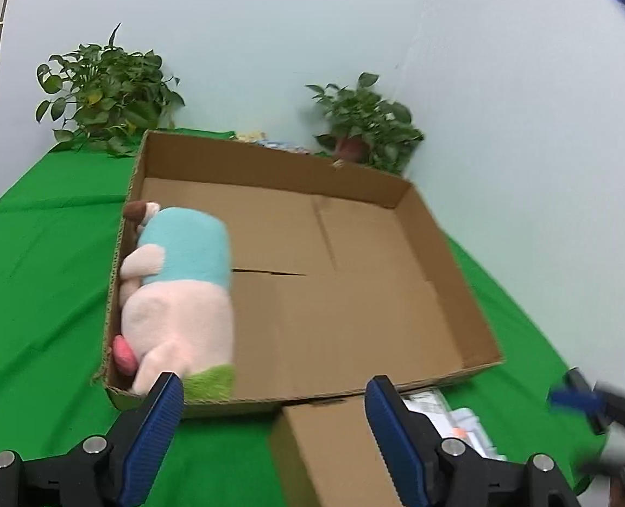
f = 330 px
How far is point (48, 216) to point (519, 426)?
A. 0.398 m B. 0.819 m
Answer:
B.
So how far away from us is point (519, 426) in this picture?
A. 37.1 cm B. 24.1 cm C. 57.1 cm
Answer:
A.
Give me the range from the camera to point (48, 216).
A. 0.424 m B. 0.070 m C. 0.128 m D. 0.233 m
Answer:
A.
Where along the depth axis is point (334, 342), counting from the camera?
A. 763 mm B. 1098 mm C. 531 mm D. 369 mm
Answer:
D.
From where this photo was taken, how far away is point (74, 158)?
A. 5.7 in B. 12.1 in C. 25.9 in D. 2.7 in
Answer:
C.
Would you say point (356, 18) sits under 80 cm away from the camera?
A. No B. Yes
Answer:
A.
